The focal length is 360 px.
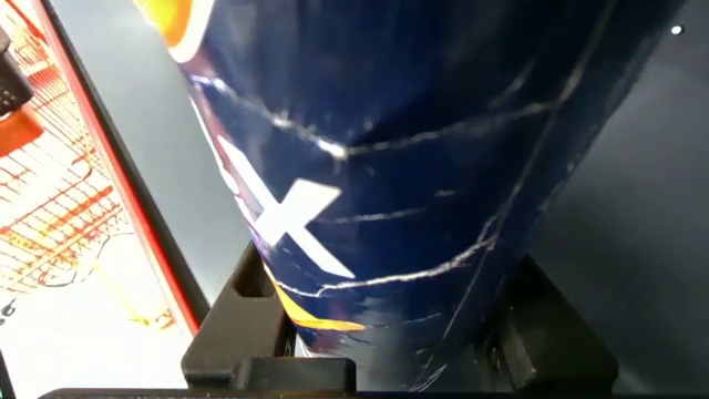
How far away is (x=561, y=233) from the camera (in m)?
0.183

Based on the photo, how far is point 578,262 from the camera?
0.576 ft

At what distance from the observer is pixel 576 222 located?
184 millimetres

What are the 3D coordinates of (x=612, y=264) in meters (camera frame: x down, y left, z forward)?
(0.032, -0.125, 0.173)

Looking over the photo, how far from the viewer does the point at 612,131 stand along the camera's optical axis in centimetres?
20.3

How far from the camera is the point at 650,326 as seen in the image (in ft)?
0.518

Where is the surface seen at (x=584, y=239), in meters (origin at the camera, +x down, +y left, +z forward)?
(0.021, -0.116, 0.180)

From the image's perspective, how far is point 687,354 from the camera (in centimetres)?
15.1

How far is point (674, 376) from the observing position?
0.489ft

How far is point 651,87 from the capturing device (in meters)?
0.208

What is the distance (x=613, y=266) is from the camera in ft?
0.564
